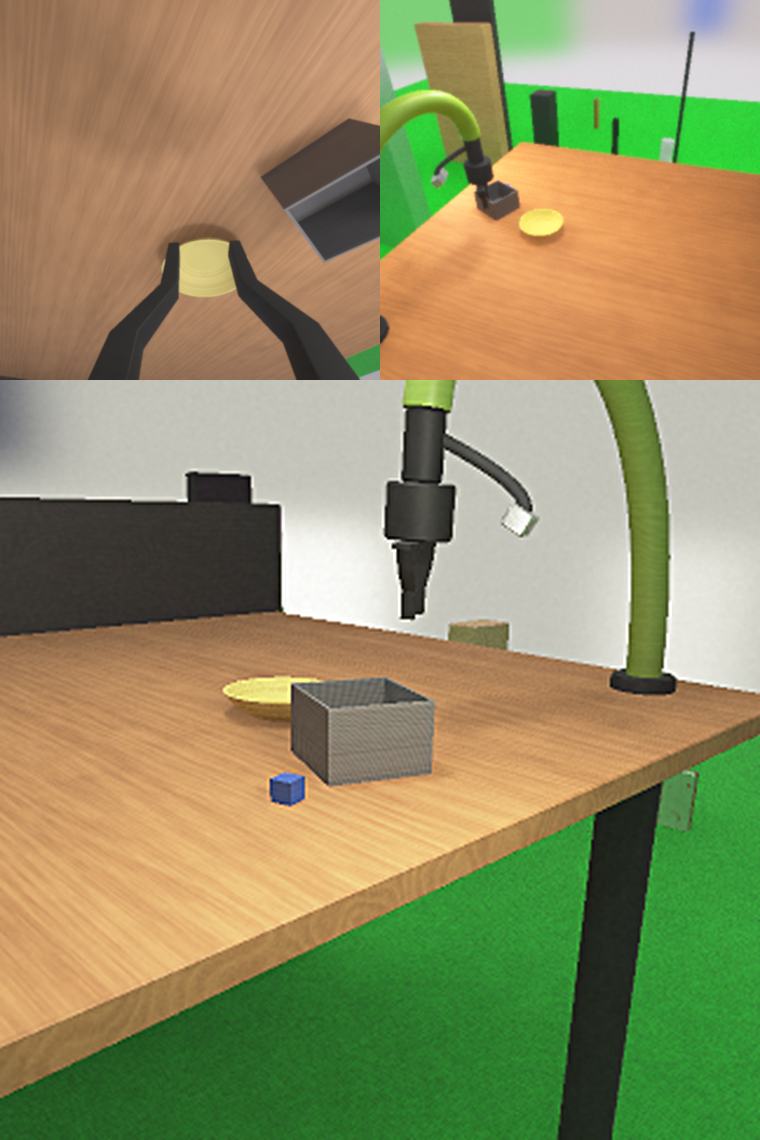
What is the distance between the camera and the bowl seen at column 205, row 267? 32.3 cm.
does the bin seen at column 357, row 196 sit closer to the lens than point column 274, row 193 does
True or false? False.
From the camera, how far is point column 289, row 73? 18.1 cm.
whats closer to the camera point column 156, row 361 or point column 200, row 148 Point column 200, row 148.
